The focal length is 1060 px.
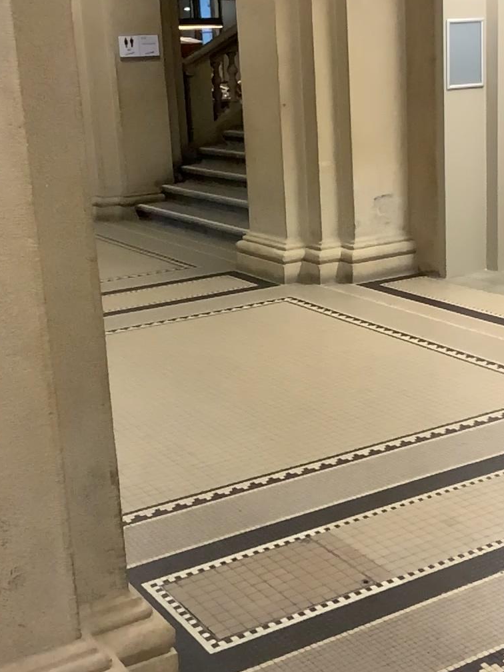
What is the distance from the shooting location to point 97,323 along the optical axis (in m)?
2.54

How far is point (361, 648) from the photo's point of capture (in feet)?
9.53

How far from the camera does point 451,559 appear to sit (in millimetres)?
3364

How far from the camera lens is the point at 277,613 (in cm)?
311

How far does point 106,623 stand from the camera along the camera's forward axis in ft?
8.84

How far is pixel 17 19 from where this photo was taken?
227cm

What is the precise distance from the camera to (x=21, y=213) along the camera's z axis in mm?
2290

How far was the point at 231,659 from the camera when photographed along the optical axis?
2878mm

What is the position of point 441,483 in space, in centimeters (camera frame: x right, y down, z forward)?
(71, 55, 395)

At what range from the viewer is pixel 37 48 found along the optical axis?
91.3 inches
